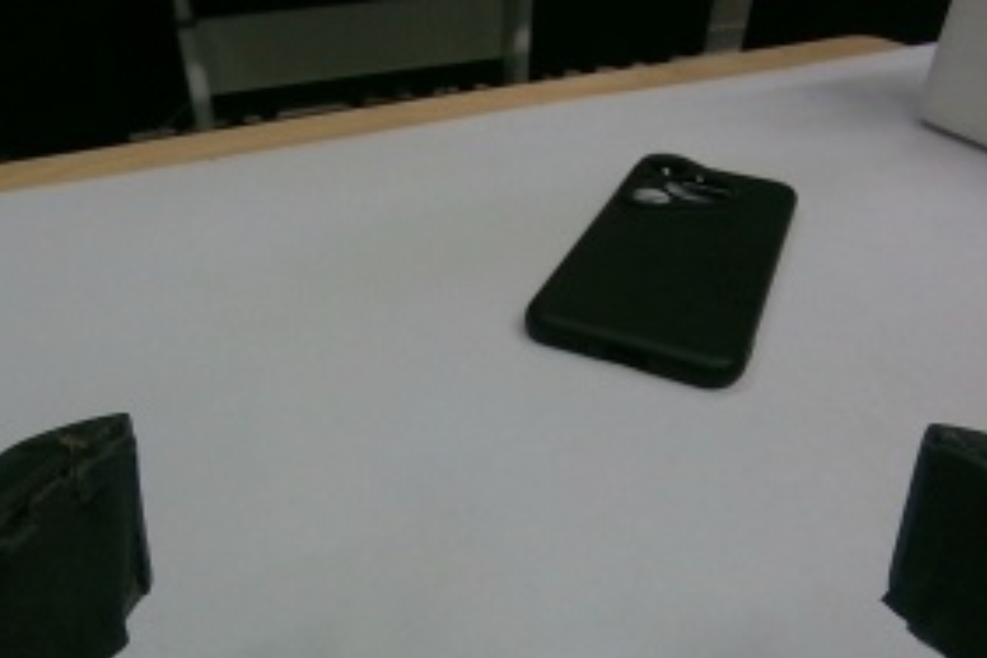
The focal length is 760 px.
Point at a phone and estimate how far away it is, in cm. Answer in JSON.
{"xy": [652, 299], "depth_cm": 27.4}
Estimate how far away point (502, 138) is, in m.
0.424
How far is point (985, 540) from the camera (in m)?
0.078
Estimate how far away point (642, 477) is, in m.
0.220
